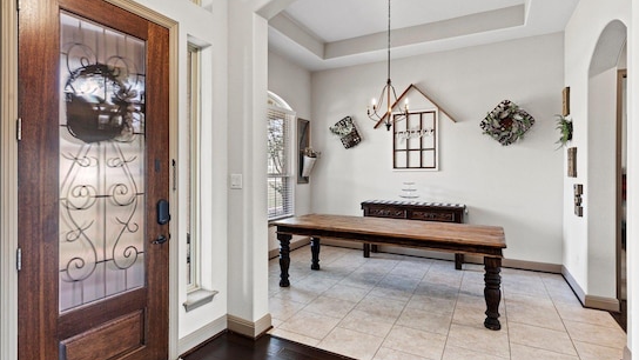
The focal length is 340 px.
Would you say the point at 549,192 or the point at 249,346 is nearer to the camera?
the point at 249,346

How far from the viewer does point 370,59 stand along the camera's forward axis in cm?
540

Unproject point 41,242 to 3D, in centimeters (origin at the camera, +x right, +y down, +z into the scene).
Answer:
(-138, 31, 161)

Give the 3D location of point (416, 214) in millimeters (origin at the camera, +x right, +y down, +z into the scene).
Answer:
(1350, 483, 4901)

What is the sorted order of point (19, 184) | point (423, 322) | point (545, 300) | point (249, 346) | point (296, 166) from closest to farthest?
1. point (19, 184)
2. point (249, 346)
3. point (423, 322)
4. point (545, 300)
5. point (296, 166)

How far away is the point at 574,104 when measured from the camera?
382 cm

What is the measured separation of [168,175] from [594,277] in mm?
3911

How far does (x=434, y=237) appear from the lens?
125 inches

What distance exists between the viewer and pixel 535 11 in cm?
385

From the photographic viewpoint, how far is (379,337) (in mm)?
2780

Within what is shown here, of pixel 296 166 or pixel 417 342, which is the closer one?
pixel 417 342

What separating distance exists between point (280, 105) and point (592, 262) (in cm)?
419

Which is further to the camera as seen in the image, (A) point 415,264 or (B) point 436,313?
(A) point 415,264

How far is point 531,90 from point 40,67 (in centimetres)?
515

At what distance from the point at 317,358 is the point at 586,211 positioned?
2.91 m

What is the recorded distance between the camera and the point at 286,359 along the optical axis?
7.94ft

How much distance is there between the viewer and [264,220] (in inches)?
111

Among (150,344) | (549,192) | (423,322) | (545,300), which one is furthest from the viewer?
(549,192)

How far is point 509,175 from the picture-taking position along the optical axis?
4774 mm

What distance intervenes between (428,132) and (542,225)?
1.90 metres

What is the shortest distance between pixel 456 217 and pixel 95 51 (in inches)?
173

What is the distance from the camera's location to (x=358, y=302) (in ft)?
11.4

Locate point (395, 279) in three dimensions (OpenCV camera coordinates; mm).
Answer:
(906, 1198, 4218)
